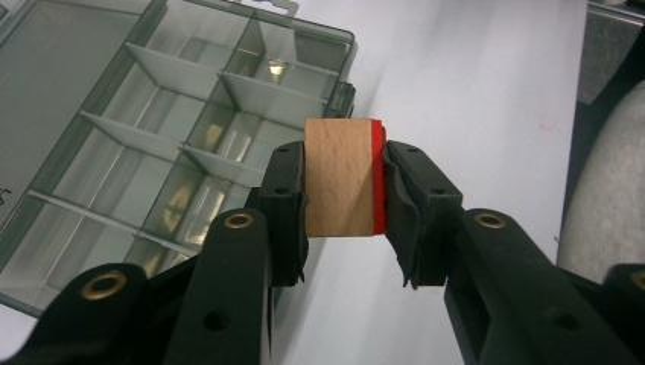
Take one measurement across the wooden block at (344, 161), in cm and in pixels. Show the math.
Actual size: about 3.2 cm
Opposite edges: (344, 119), (344, 236)
Size in pixels = 236 - 119 = 117 px
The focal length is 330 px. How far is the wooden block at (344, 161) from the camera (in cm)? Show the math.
Depth = focal length * actual size / size in pixels = 330 * 3.2 / 117 = 9.0 cm
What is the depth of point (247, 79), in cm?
18.6
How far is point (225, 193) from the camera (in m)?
0.206
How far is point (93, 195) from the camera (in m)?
0.207
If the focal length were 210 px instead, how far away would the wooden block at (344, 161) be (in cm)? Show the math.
Depth = focal length * actual size / size in pixels = 210 * 3.2 / 117 = 5.7 cm
